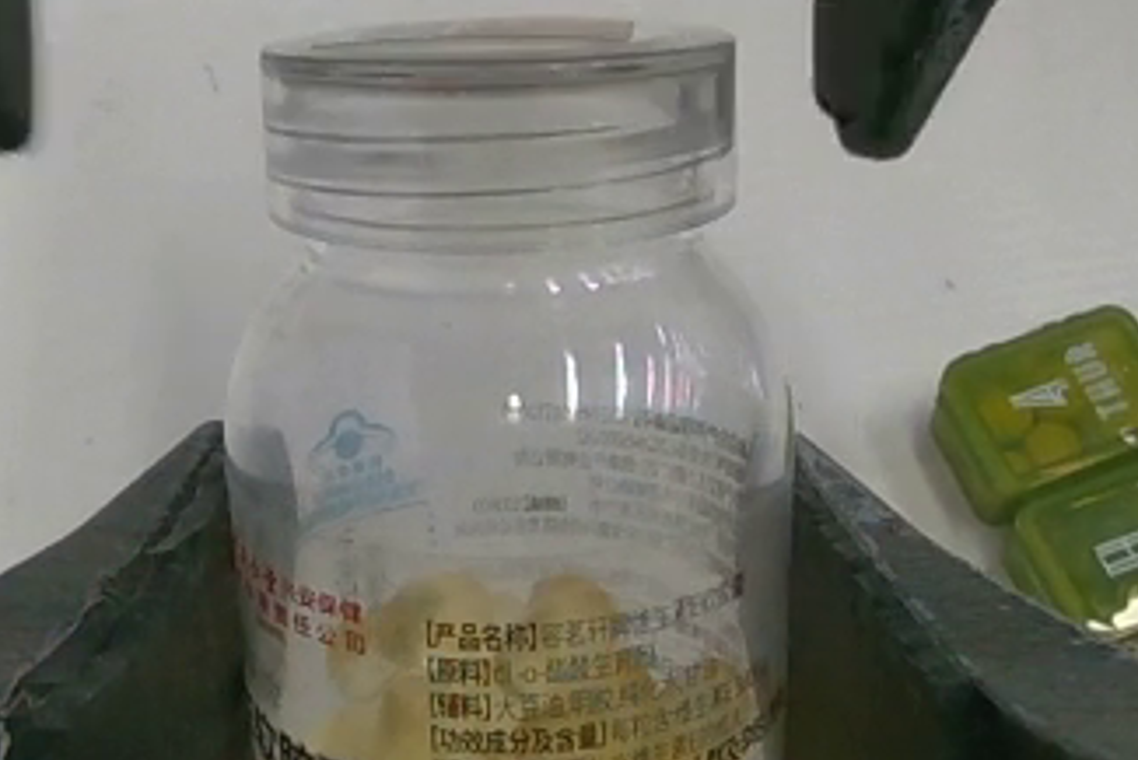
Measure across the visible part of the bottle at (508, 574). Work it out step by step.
Real span ≈ 4.6 cm
Endpoints: (239, 574), (782, 574)
Span in the image = 782 - 239 = 543 px
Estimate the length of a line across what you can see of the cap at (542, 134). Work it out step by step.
Real span ≈ 3.6 cm
Endpoints: (267, 134), (730, 134)
Span in the image = 730 - 267 = 463 px
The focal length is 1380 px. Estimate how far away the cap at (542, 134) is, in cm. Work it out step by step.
Distance from the camera = focal length · real span / span in the image = 1380 · 3.6 / 463 = 10.7 cm
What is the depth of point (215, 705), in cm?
11.5
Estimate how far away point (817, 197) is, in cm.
30.4
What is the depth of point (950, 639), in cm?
8.8
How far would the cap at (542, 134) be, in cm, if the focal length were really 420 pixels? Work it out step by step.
Distance from the camera = focal length · real span / span in the image = 420 · 3.6 / 463 = 3.3 cm
